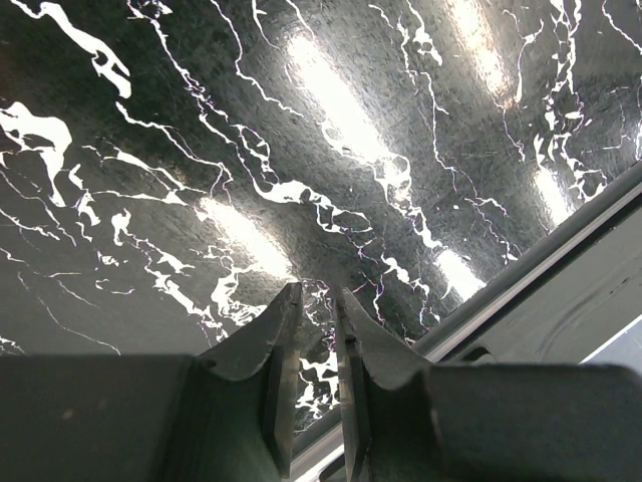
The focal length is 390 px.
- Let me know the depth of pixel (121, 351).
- 267 millimetres.
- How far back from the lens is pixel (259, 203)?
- 253 millimetres.
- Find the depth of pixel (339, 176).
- 260 millimetres.
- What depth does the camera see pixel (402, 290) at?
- 309 millimetres.
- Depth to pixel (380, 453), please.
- 61 millimetres.
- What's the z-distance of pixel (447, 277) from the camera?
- 316 millimetres.
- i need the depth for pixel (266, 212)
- 256 millimetres.
